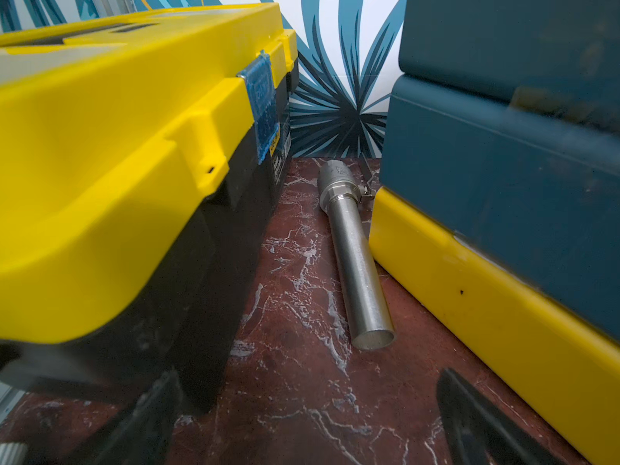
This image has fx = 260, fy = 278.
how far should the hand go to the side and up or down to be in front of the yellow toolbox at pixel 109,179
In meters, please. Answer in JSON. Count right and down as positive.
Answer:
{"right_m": -0.058, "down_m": -0.066}
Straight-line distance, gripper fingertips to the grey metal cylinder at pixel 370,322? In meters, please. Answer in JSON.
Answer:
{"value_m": 0.100}
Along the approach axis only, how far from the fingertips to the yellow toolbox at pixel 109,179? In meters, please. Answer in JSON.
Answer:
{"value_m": 0.013}
